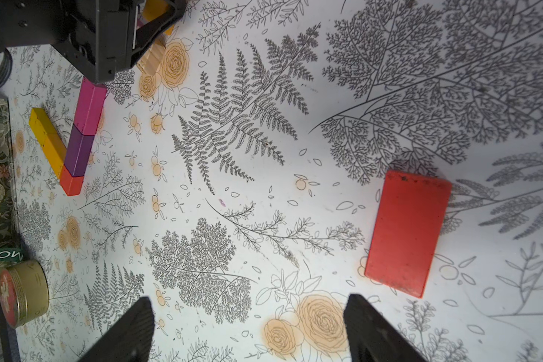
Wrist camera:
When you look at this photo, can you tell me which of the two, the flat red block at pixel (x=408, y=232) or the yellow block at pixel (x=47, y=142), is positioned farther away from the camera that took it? That would be the yellow block.
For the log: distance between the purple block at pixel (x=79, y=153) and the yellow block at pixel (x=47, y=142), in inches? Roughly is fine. Somewhere around 3 inches.
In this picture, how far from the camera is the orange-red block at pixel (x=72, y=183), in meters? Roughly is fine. Maybe 0.33 meters.
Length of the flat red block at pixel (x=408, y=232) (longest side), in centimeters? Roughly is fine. I'd say 6 centimeters.
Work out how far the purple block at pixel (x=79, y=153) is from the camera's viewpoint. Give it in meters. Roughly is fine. 0.32 meters, roughly.
